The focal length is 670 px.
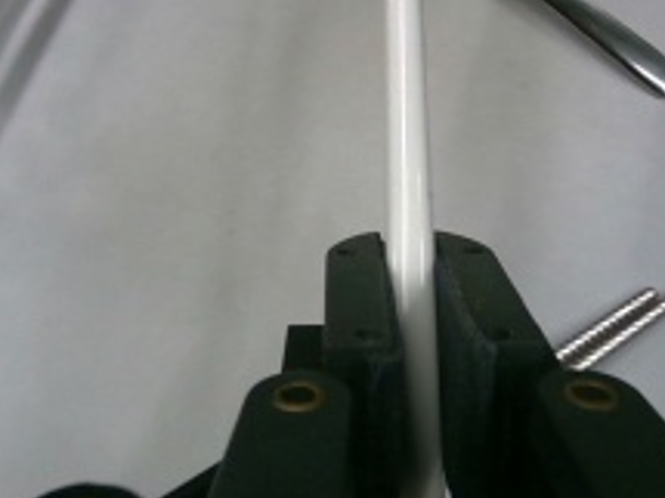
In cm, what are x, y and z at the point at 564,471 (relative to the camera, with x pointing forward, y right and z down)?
(6.2, 2.1, 2.1)

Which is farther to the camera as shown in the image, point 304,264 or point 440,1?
point 440,1

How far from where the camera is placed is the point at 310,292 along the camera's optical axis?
170 mm

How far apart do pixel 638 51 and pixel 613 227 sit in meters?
0.050

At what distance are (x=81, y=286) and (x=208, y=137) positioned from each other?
5.2 cm

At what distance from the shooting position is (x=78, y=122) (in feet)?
0.632

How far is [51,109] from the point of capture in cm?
19.5

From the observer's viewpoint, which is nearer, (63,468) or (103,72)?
(63,468)

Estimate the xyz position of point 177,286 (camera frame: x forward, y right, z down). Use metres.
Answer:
(0.174, -0.040, 0.009)

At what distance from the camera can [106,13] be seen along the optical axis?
8.02 inches

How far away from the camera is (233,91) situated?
190 mm

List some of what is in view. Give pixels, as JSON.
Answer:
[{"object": "white rod", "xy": [406, 69]}]

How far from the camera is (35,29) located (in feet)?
0.671

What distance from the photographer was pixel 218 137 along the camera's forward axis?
186 millimetres

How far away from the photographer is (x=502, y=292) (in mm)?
87

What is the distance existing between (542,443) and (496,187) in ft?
0.374

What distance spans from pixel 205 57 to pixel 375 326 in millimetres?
137

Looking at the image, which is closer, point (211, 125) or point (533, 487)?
point (533, 487)
